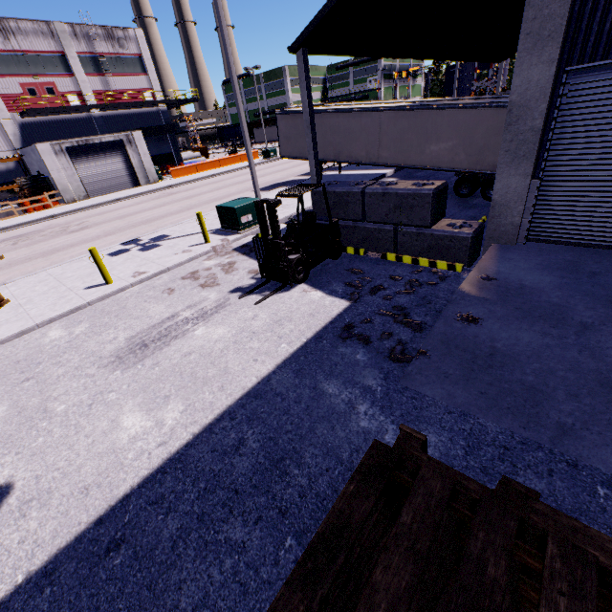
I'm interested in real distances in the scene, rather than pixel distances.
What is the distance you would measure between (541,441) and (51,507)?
616 cm

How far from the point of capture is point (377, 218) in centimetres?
873

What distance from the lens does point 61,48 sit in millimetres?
30594

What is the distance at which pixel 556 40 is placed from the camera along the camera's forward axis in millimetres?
5590

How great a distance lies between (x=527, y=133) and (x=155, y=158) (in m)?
43.9

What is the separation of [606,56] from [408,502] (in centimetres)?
821

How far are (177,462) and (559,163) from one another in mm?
9245

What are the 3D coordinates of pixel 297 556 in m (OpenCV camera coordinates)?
(-0.08, 2.52, 3.08)

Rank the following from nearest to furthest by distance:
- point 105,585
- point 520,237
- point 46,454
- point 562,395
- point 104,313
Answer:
point 105,585, point 562,395, point 46,454, point 520,237, point 104,313

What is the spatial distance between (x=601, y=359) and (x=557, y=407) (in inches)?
45.4

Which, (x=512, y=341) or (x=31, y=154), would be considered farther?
(x=31, y=154)

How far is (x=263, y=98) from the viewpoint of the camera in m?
79.2

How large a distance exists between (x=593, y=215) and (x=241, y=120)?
1133cm

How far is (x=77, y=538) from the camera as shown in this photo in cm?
350

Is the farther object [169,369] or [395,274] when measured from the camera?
[395,274]

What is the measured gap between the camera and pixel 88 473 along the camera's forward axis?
165 inches

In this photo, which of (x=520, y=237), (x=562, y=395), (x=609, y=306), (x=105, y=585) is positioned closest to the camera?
(x=105, y=585)

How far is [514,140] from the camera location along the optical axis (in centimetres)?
662

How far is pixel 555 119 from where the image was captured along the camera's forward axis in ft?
20.2

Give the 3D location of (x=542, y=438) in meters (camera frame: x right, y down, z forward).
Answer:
(2.90, 1.62, 3.75)

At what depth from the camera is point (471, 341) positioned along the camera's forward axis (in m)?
5.11

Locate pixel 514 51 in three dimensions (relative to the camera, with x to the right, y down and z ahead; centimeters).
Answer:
(1489, -1817, 2181)

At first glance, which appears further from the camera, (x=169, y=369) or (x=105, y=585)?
(x=169, y=369)
